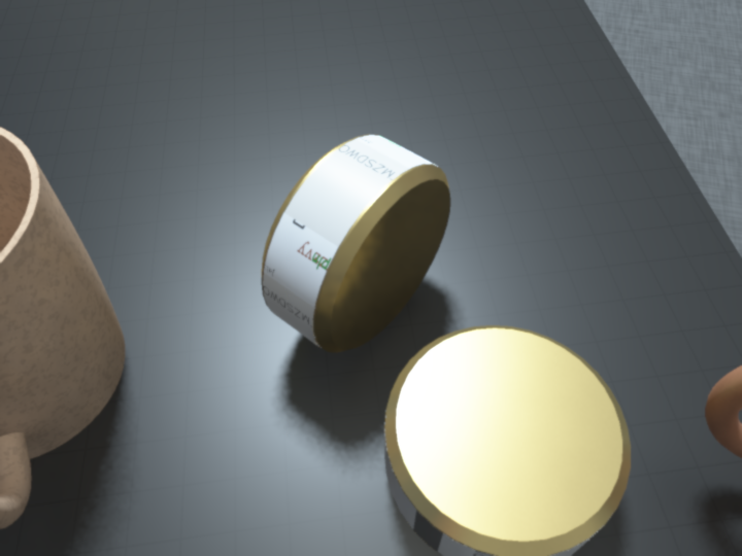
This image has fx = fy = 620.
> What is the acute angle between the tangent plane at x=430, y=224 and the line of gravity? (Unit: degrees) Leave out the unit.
0
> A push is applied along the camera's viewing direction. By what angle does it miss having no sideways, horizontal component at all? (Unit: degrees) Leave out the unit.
36
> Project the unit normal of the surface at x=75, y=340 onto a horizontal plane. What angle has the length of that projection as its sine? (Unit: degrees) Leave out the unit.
87
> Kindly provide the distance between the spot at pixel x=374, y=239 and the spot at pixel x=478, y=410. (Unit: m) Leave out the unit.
0.07
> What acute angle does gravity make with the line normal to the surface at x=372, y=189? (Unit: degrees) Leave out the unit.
4
